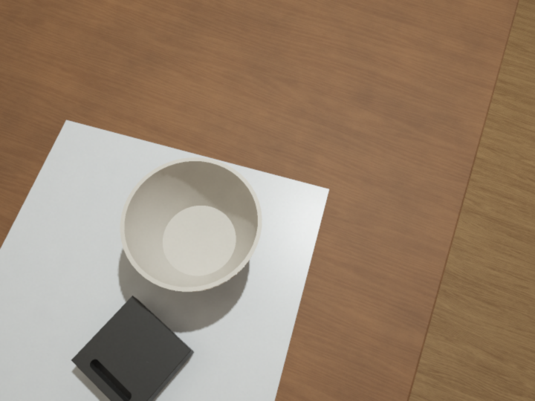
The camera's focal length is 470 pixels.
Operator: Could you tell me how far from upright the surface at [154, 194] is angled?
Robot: ~20°.
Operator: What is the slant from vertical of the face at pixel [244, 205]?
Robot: ~21°.
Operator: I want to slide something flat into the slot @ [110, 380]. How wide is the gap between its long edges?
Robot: ~0.7 cm.
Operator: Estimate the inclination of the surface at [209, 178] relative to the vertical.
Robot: ~20°.
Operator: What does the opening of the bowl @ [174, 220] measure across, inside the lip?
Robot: ~10.3 cm.
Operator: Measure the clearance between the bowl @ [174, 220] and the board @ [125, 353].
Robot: ~2.7 cm.
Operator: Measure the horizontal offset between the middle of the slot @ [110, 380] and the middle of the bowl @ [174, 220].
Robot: ~12.9 cm.
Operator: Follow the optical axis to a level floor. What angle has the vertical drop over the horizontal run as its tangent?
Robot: ~68°.
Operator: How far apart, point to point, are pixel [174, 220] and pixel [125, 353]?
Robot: ~11.7 cm.
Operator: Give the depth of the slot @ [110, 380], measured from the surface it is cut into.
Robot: ~1.4 cm.
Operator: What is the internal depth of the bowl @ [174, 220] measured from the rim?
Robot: ~5.0 cm.
